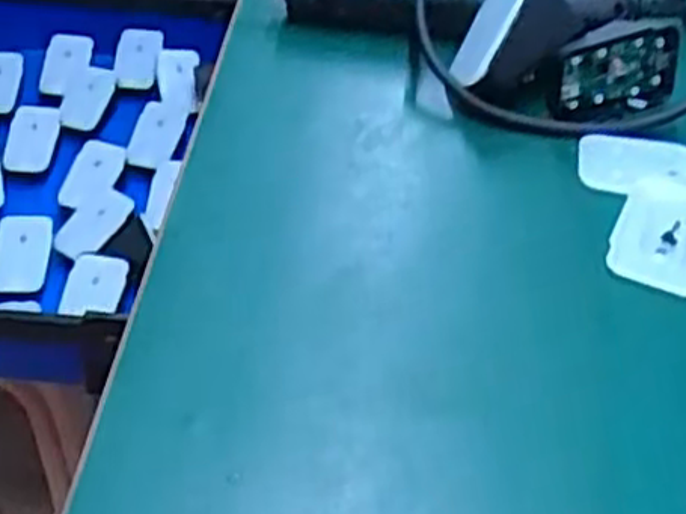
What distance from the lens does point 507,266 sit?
46.6 centimetres

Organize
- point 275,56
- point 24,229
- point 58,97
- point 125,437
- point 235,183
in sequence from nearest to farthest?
point 125,437
point 235,183
point 275,56
point 24,229
point 58,97

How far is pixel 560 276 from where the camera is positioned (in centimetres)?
46.1

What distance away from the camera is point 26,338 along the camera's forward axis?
0.73 m

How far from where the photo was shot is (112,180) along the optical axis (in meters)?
0.88

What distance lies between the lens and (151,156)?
89.6 centimetres

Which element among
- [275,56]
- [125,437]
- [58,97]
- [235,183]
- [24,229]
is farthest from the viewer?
[58,97]

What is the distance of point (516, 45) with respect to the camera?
1.744ft

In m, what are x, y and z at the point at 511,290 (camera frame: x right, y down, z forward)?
(0.074, 0.015, 0.455)

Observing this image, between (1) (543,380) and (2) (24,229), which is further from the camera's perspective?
(2) (24,229)

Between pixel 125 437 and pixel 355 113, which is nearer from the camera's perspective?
pixel 125 437

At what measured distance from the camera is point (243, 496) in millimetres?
375

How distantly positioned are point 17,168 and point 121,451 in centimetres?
58.2

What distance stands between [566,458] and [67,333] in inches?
17.02

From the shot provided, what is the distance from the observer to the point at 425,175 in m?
0.51

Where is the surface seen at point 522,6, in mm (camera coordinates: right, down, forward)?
(92, -129, 529)

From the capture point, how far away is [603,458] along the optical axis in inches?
15.70

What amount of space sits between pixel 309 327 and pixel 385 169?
113mm

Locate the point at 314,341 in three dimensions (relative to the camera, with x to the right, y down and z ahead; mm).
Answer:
(-12, 35, 426)

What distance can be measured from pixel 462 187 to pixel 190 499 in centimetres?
21.7

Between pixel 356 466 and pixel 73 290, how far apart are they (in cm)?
44.9

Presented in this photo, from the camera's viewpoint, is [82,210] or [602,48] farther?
[82,210]

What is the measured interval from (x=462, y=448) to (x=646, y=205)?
0.17 metres
